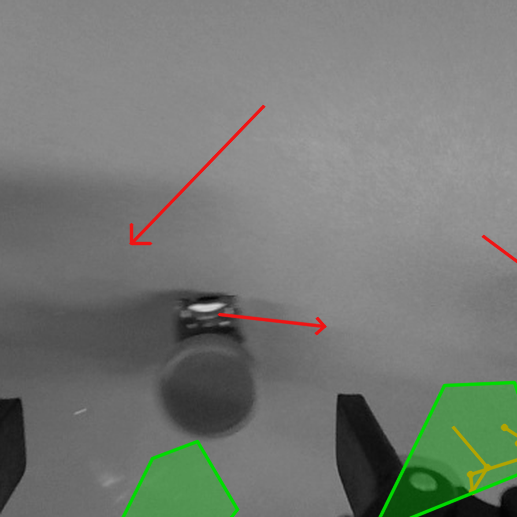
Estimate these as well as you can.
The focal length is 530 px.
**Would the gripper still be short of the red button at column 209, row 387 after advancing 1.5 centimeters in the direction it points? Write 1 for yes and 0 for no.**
1

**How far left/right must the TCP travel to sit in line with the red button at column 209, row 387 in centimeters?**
right by 0.8

